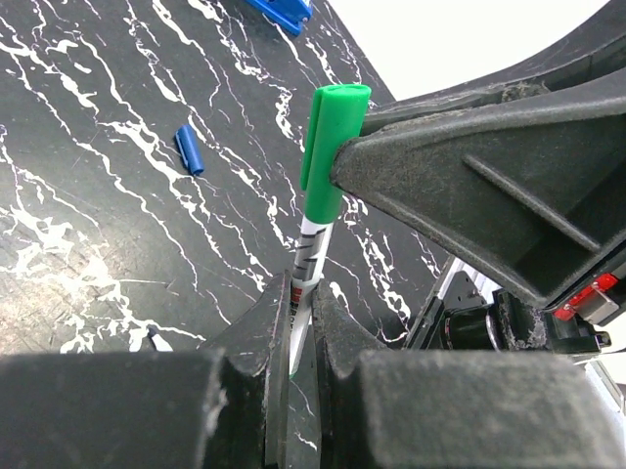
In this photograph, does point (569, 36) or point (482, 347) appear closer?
point (569, 36)

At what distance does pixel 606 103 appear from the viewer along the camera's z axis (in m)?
0.092

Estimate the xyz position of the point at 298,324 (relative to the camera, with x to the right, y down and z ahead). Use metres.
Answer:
(-0.003, 0.033, 0.145)

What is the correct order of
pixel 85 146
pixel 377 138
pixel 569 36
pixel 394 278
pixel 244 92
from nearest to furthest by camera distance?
1. pixel 377 138
2. pixel 569 36
3. pixel 85 146
4. pixel 244 92
5. pixel 394 278

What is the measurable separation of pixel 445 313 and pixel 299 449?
249 millimetres

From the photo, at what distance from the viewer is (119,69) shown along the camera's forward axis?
31.2cm

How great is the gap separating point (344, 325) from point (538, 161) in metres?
0.071

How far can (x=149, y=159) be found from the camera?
30.1 centimetres

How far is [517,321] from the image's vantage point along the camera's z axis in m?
0.365

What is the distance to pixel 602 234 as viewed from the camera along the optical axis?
0.109 metres

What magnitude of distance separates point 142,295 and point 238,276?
7.7cm

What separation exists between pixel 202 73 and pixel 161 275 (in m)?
0.203

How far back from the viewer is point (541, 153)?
106mm

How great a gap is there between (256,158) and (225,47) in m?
0.128

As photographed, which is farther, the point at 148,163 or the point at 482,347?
the point at 482,347

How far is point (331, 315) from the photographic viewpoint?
105 mm

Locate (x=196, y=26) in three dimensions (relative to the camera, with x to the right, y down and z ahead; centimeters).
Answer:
(-11.0, -21.0, 38.0)

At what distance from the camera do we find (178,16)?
370mm

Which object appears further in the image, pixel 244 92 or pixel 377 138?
pixel 244 92

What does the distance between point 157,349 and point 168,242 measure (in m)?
0.078

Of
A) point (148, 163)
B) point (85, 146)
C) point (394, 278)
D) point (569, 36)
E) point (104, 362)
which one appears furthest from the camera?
point (394, 278)

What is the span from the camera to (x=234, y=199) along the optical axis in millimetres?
339

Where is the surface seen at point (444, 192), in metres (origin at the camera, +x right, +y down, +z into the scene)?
(0.039, -0.012, 0.108)
